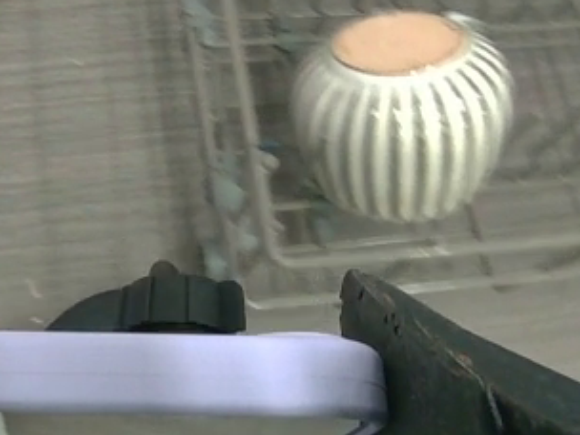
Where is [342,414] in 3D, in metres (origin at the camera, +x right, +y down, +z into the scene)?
(0.007, 0.029, 0.114)

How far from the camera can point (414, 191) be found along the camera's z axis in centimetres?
35.1

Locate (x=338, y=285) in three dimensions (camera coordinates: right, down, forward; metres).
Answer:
(0.027, 0.039, 0.442)

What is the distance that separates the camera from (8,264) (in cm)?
39.9

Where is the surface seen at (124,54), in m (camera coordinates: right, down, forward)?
(-0.102, -0.102, 0.455)

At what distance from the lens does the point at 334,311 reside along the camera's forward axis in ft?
1.43

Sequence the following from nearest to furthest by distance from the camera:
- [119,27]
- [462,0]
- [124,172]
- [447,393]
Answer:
[447,393] → [124,172] → [119,27] → [462,0]

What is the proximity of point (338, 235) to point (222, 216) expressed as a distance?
118 mm

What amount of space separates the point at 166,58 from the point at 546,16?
0.864ft

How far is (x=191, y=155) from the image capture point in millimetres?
445

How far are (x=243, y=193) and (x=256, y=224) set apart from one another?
8.1 centimetres

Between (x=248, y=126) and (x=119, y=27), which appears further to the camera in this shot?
(x=119, y=27)

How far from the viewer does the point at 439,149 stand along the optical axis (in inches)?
13.24

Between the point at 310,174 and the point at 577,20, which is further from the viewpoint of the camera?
the point at 577,20

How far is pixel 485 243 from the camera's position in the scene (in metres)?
0.47

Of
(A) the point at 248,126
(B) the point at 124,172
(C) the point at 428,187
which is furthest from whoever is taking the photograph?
(B) the point at 124,172

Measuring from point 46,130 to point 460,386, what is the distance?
0.38 m

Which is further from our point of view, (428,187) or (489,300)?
(489,300)

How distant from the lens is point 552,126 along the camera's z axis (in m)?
0.51

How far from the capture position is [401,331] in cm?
11.5

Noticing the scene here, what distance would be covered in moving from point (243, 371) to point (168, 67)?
0.38 meters

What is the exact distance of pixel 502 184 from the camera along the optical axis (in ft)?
1.60
